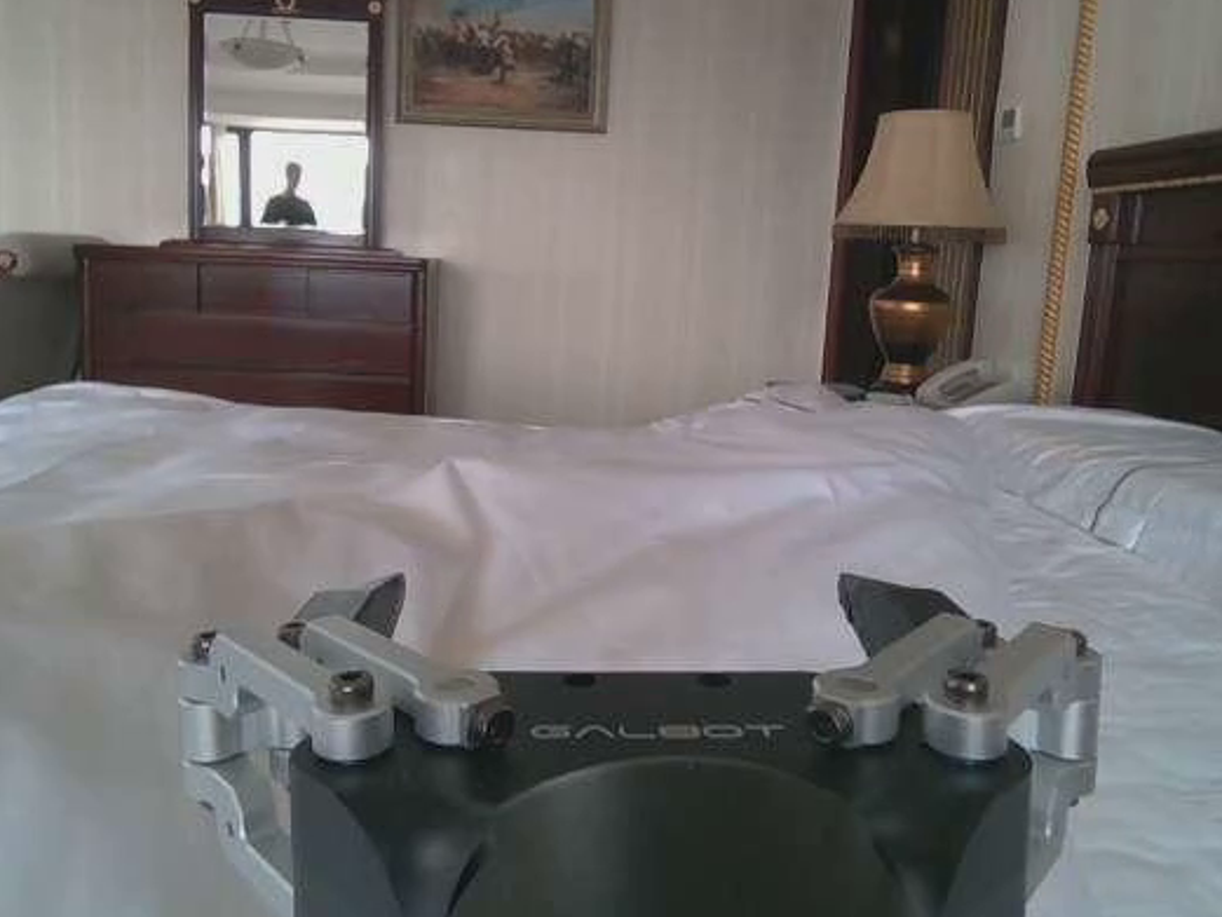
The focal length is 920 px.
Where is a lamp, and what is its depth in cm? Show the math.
Location: (922, 186)
Endpoints: (873, 329), (968, 114)
Size in pixels = sqrt((968 - 873)^2 + (329 - 114)^2) = 235 px
Actual size ≈ 58.8 cm
Distance from the camera = focal length * actual size / size in pixels = 920 * 58.8 / 235 = 230.2 cm
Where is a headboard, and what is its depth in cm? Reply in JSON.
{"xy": [1213, 275], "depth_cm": 161.6}
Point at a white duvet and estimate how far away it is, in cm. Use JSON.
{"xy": [36, 552], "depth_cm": 27.3}
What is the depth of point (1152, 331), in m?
1.77
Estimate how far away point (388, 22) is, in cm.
346.0
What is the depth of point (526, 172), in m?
3.58
